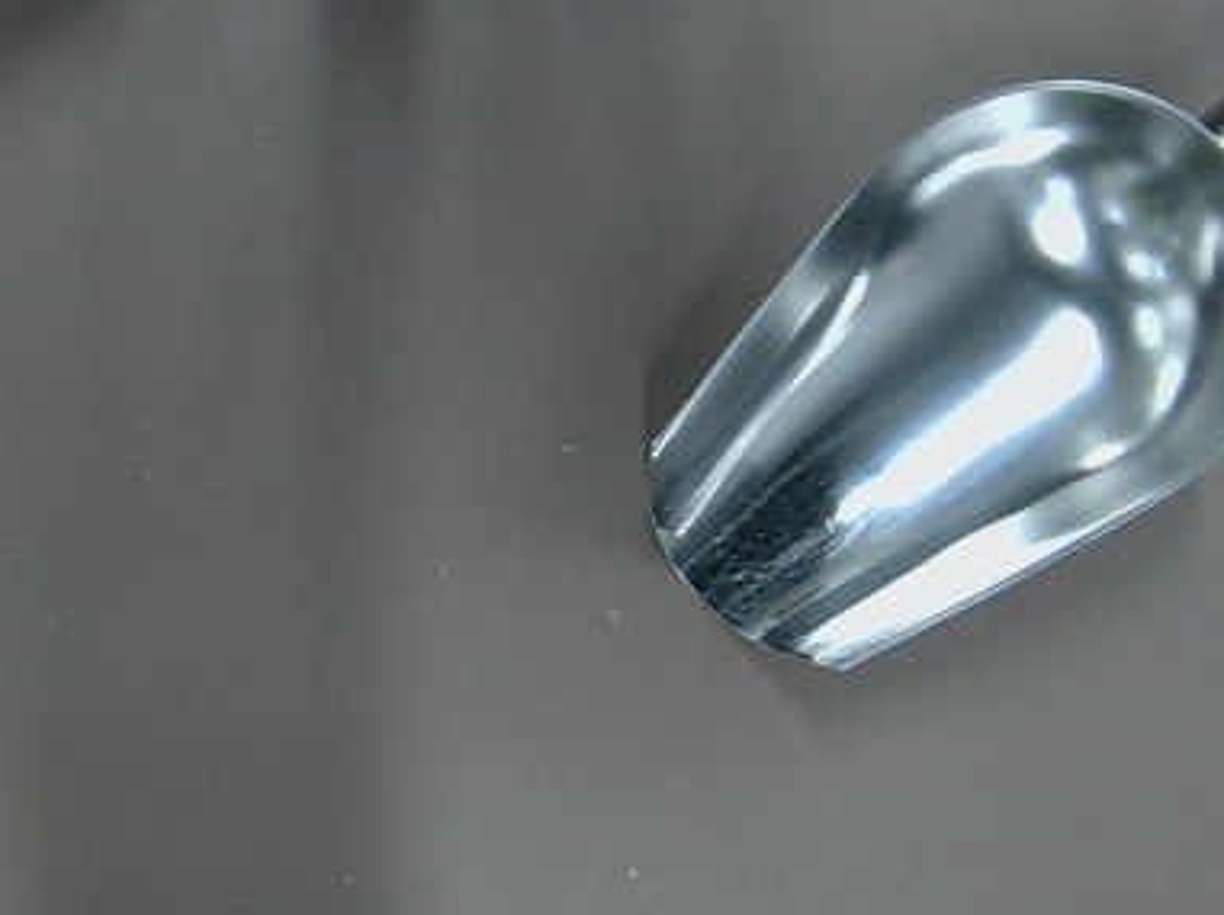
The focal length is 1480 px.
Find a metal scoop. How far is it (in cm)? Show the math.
Location: (1032, 325)
Edges: (1008, 94), (1208, 464)
Span in the image = sqrt((1208 - 1008)**2 + (464 - 94)**2) = 421 px
Real span ~ 9.3 cm
Depth = focal length * real span / span in the image = 1480 * 9.3 / 421 = 32.7 cm
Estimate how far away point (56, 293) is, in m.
0.37
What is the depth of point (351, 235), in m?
0.37
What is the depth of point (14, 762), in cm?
37.1
